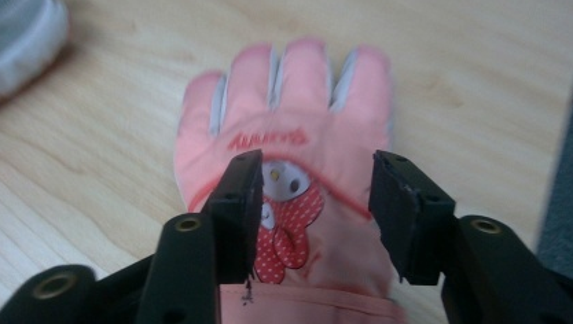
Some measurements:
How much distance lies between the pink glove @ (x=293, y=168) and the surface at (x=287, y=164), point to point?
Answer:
0.3cm
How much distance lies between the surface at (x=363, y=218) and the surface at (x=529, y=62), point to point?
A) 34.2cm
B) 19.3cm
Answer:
B
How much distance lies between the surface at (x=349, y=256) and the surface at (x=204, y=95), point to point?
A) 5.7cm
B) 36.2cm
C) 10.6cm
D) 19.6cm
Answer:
C
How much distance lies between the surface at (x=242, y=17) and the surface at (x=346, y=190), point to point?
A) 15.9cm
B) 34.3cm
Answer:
A
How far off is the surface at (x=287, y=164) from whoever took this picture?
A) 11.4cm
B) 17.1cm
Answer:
A
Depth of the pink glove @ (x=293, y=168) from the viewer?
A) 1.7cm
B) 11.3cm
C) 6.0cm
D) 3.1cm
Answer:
B
